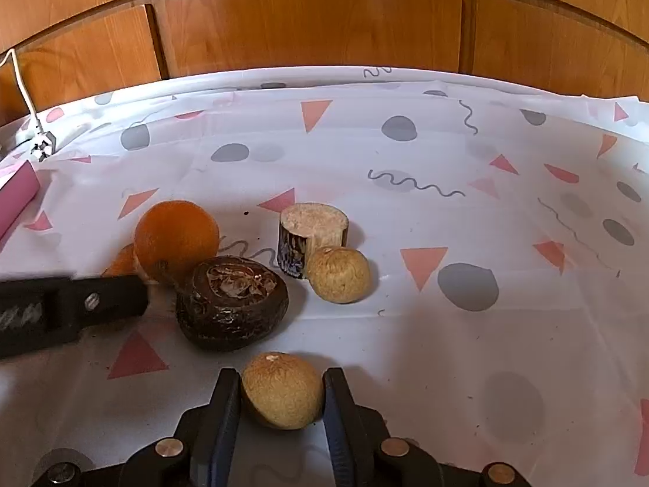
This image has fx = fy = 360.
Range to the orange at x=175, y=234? Approximately 0.152m.
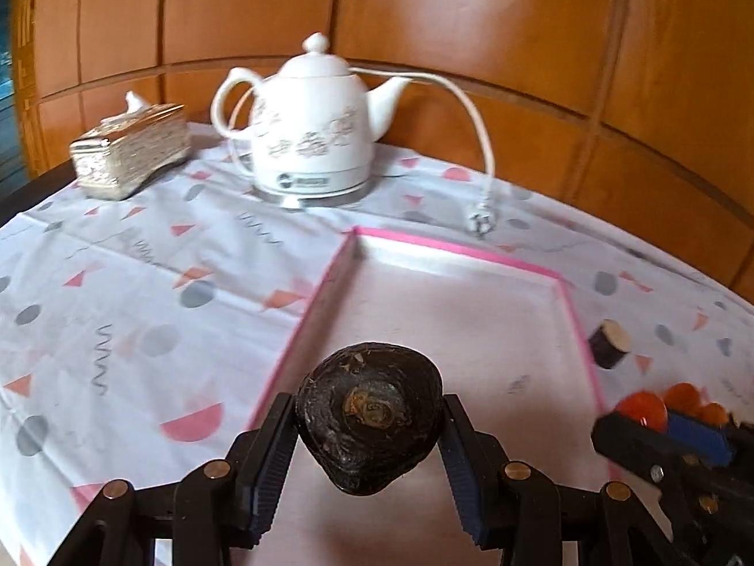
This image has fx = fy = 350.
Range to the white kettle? Approximately 0.323m.
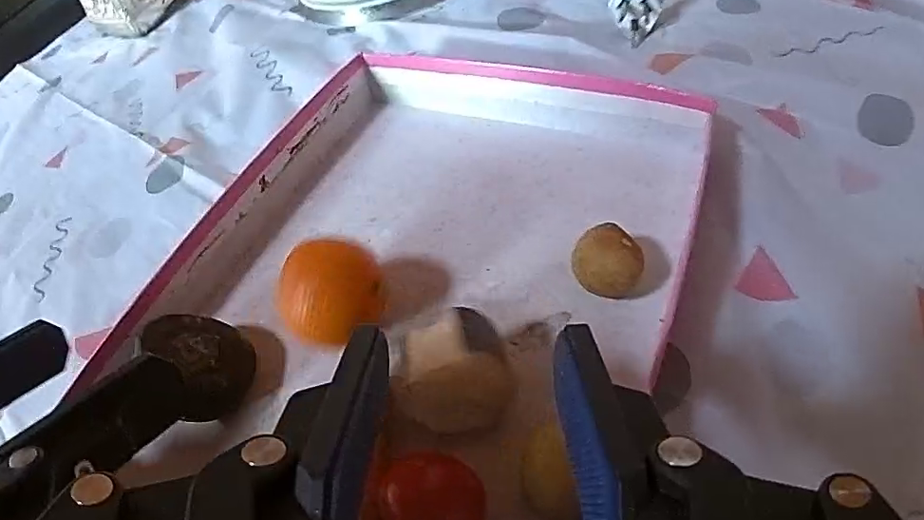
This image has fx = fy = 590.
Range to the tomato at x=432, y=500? Approximately 0.145m.
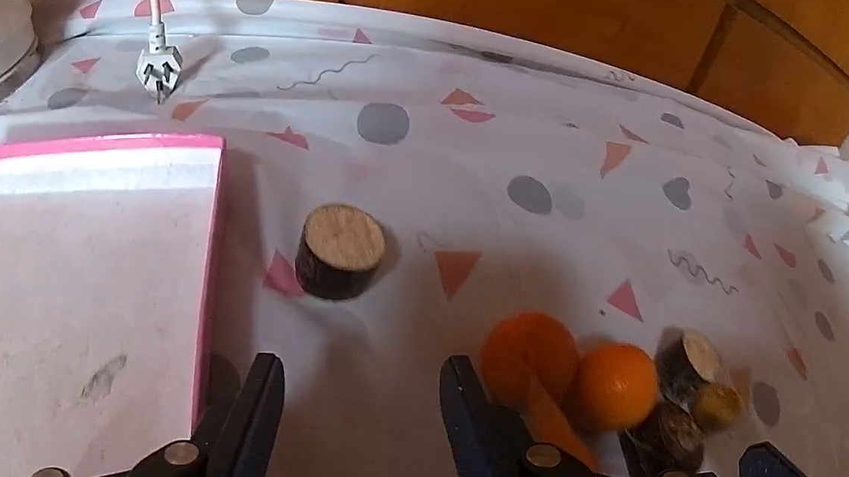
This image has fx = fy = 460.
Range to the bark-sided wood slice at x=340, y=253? Approximately 0.186m.
